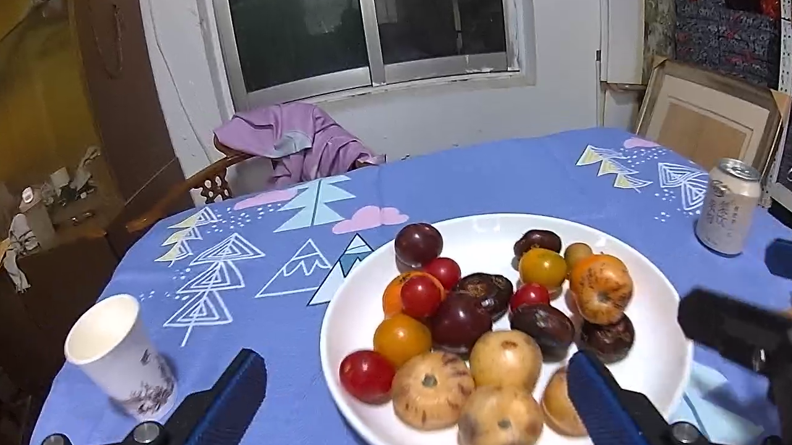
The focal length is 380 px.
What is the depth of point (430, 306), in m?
0.240
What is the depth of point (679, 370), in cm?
18.1
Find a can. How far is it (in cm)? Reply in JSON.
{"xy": [735, 183], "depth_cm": 26.9}
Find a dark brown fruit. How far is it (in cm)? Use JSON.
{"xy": [543, 323], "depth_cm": 22.1}
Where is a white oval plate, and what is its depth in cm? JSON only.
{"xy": [477, 242], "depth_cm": 34.4}
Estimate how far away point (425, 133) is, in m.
1.362
